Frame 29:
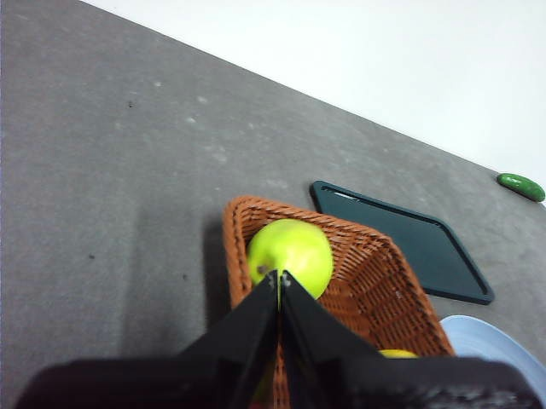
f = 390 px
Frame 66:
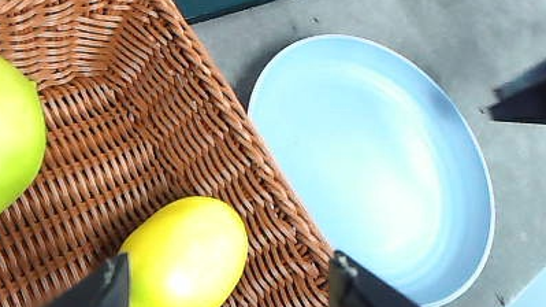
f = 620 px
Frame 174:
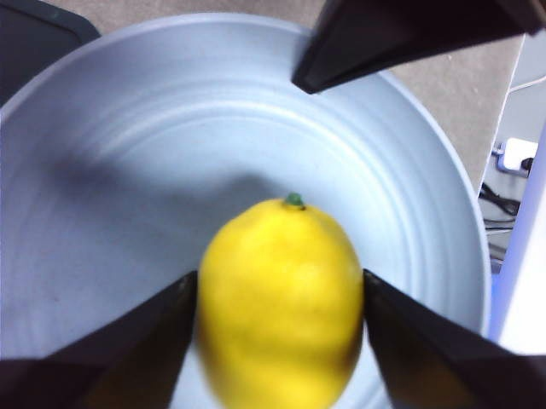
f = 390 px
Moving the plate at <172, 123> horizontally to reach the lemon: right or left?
Right.
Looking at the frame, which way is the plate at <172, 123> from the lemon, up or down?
Up.
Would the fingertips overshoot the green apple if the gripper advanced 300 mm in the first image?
Yes.
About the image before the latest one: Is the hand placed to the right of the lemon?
Yes.
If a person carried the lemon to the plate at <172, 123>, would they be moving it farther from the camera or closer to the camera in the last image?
Farther.
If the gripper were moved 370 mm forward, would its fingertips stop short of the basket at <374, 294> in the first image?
No.
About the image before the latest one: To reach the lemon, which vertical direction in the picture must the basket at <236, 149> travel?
Down.
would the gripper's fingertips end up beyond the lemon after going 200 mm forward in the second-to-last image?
Yes.
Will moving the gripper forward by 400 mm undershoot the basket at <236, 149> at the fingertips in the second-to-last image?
No.
